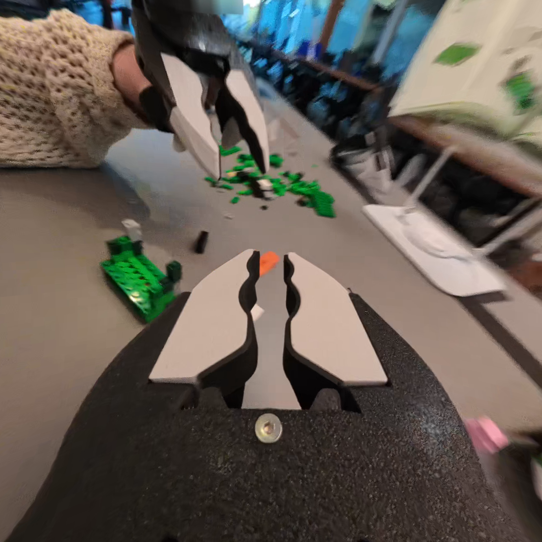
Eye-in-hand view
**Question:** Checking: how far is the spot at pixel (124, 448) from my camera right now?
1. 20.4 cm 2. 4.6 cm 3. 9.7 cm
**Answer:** 2

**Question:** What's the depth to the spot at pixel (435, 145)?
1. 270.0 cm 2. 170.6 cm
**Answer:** 2

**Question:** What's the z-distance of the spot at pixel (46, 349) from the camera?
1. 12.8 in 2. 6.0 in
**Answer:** 2

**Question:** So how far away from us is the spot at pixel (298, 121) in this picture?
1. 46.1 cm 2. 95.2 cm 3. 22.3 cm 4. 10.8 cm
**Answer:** 2

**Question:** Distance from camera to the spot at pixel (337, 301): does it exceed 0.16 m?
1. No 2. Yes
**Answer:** 1

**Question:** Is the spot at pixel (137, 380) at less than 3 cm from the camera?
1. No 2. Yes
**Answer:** 1

